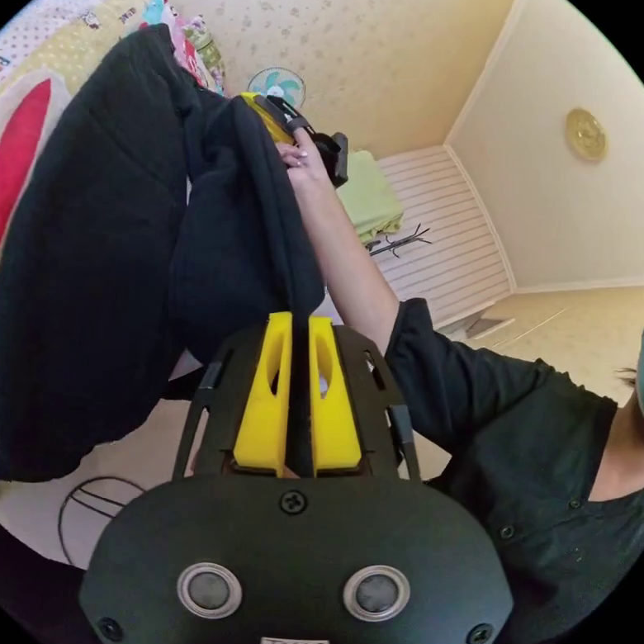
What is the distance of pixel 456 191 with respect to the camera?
2.71 m

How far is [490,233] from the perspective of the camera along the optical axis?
2678mm

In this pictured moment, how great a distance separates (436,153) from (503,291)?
7.194 feet

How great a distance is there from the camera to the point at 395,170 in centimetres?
274.4

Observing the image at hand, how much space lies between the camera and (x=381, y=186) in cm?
246.5

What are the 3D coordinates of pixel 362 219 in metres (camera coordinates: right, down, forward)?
(0.471, -1.152, 2.463)

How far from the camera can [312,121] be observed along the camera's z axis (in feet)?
5.89

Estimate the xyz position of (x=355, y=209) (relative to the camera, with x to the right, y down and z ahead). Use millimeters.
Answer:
(390, -1265, 2442)

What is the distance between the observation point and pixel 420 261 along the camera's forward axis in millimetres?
2750

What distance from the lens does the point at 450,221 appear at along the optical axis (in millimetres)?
2721

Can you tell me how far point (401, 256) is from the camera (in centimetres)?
275.9

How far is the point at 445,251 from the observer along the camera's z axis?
2.73 meters

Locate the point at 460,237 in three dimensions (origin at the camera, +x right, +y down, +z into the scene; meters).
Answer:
(1.868, -1.122, 2.715)

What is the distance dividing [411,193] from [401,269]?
3.586ft
